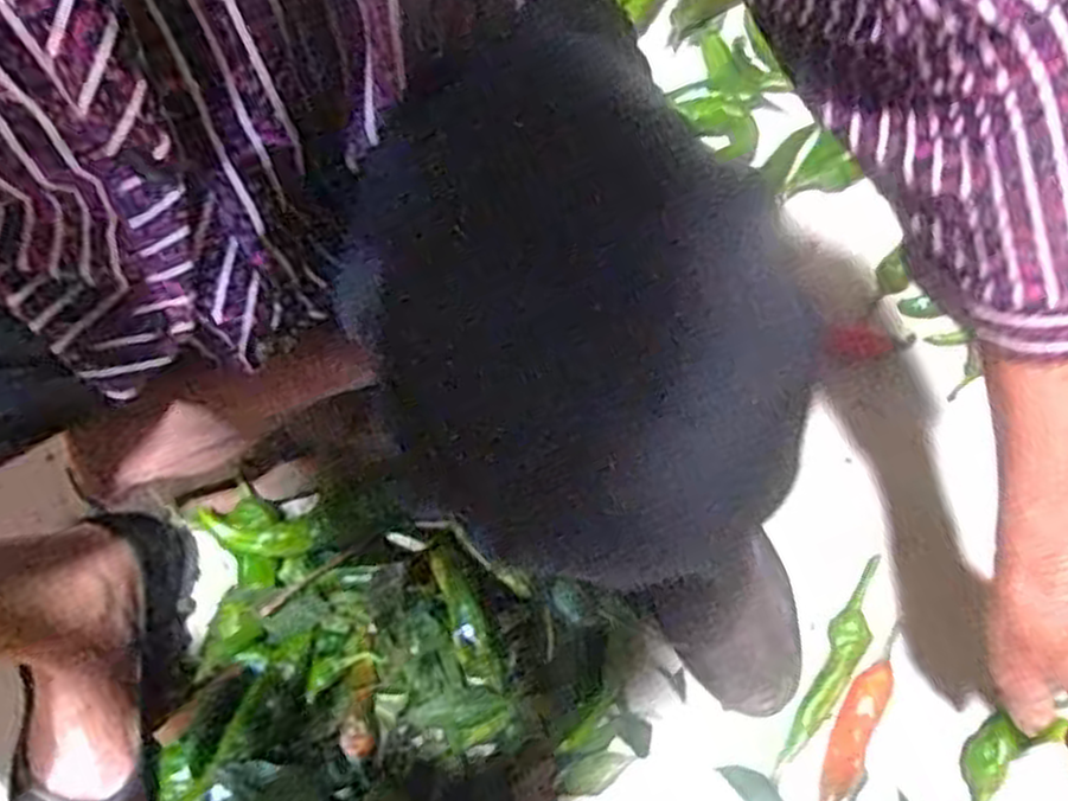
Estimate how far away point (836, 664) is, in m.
0.588
